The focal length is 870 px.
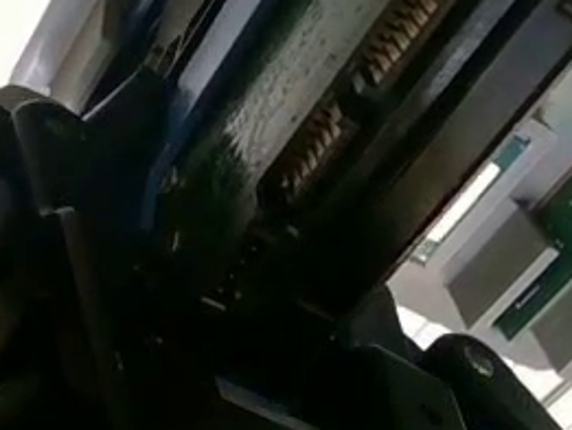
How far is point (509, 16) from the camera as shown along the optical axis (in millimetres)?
97

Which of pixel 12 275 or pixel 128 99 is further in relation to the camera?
pixel 128 99

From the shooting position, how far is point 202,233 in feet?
0.38

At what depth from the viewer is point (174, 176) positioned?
0.13 metres

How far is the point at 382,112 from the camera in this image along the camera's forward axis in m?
0.10

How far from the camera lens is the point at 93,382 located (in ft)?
0.25

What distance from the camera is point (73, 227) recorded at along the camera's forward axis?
0.10m

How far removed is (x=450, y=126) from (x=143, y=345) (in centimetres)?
4.3

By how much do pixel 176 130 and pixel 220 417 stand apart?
5.8cm

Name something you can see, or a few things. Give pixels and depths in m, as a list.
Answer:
- disk [382, 3]: 0.100 m

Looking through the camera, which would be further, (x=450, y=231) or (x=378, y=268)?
(x=450, y=231)

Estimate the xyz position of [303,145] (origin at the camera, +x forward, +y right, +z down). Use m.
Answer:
(0.106, 0.002, -0.008)

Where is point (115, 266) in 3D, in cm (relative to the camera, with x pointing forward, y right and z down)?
(9.5, -1.9, 0.6)

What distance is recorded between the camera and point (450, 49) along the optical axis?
0.326 ft

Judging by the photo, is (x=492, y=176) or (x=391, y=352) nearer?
(x=391, y=352)

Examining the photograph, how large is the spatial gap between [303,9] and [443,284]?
17.7 cm

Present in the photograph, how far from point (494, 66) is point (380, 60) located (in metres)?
0.01

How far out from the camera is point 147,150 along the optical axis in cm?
13.5
